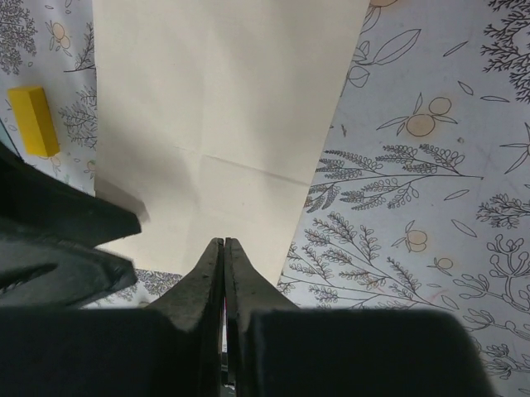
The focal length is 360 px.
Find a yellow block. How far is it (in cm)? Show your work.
Location: (26, 97)
Edges: (24, 87), (44, 156)
Span in the image = sqrt((44 - 24)^2 + (156 - 87)^2) = 72 px
Real span: about 5.1 cm
Depth = focal length * real span / span in the image = 360 * 5.1 / 72 = 25.5 cm
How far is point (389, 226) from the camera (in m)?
0.19
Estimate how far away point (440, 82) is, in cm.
15.2
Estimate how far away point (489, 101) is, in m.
0.15
